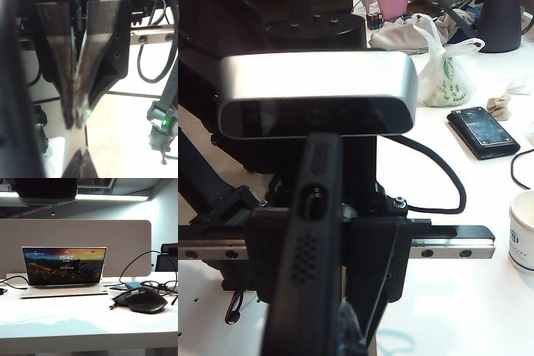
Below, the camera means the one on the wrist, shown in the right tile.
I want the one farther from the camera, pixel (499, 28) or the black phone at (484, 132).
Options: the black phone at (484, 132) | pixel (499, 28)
pixel (499, 28)
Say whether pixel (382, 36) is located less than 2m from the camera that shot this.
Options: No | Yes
Yes
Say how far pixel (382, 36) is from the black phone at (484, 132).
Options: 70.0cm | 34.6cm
70.0cm
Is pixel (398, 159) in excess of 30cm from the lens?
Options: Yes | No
Yes
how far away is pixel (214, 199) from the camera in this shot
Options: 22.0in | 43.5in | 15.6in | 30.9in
15.6in
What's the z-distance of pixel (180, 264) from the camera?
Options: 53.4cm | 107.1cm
53.4cm
